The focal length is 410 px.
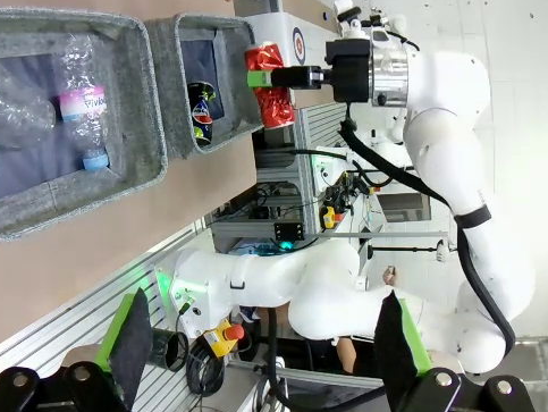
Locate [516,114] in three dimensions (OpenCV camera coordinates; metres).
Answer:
(1.918, -0.711, 2.802)

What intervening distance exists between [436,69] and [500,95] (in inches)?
112.08

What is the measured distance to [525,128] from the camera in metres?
2.802

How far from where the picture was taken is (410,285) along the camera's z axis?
130.60 inches

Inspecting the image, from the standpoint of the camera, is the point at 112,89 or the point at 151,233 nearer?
the point at 112,89

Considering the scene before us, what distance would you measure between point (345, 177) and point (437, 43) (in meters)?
1.554

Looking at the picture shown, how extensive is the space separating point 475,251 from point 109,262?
19.95 inches

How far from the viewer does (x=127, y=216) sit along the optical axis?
0.584m

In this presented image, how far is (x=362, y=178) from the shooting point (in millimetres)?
2567

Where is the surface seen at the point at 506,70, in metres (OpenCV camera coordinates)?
(1.821, -1.033, 2.734)

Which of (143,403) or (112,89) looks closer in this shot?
(112,89)

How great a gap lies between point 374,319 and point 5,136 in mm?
651

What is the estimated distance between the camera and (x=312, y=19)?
2049 mm

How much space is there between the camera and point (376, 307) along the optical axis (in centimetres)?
72.5

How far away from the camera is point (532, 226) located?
299.0 centimetres

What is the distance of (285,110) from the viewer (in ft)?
1.948
